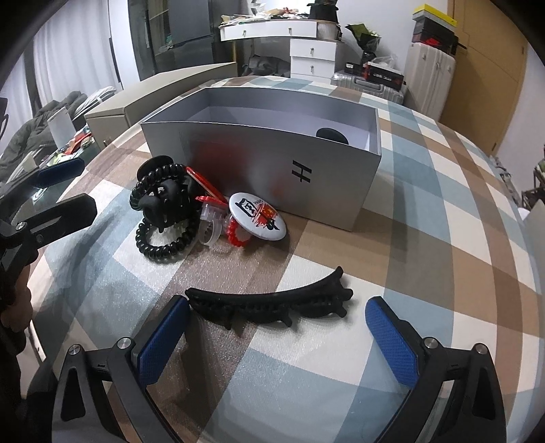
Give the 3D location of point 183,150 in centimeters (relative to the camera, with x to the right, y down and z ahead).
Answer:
(-7.7, -7.0, 14.8)

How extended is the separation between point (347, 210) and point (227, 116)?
173 millimetres

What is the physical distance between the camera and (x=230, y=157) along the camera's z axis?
5.35 inches

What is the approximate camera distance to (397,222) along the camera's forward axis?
153mm

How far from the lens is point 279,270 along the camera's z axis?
0.129 m

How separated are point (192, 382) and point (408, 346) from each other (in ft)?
0.349

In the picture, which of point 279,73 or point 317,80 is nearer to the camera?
point 317,80

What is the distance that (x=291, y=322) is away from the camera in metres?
0.104

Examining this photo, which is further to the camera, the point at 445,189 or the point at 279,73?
the point at 279,73

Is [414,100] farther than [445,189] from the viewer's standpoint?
Yes

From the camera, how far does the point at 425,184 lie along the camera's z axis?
187 mm

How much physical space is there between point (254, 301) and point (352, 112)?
17.4cm

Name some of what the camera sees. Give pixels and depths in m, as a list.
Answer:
- grey box (273,160): 0.125 m

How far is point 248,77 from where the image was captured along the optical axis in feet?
1.429

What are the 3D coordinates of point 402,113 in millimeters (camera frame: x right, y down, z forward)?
(263, -261, 333)

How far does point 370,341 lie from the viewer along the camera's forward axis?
10.1 centimetres

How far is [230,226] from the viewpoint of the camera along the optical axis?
12.4cm

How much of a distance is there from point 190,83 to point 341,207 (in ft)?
1.572
